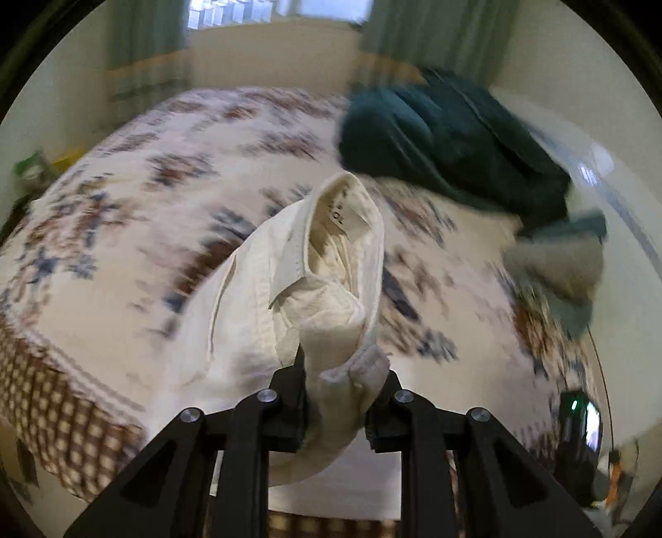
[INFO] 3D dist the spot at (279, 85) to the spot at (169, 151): 125 cm
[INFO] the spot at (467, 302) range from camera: 38 cm
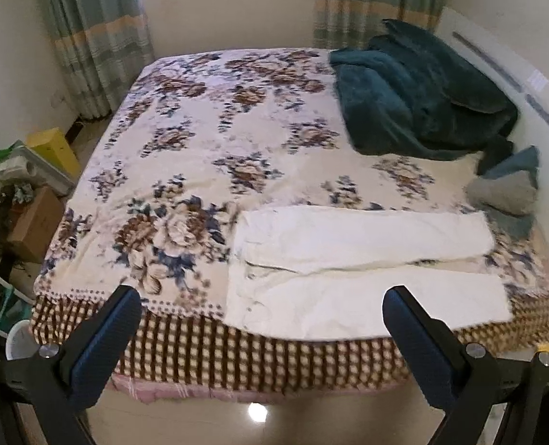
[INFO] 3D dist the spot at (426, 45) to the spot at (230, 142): 101 cm
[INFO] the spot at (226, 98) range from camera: 129 cm
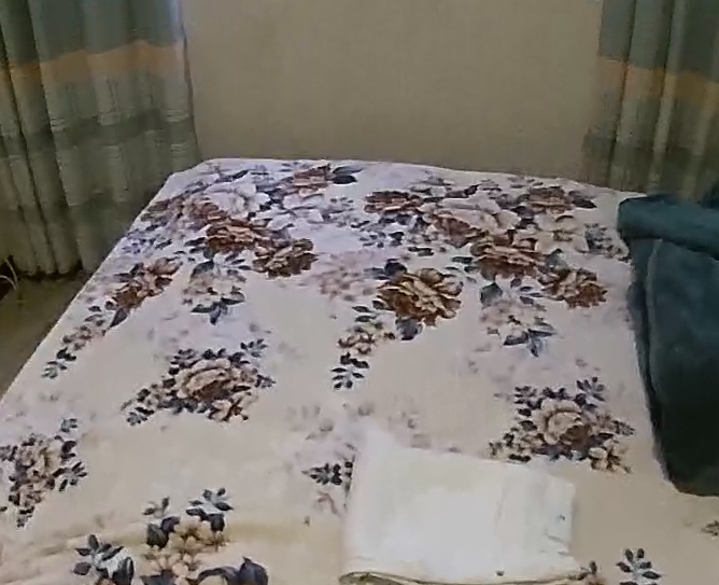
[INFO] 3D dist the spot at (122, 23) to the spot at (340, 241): 102 cm
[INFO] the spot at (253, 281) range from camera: 131 cm
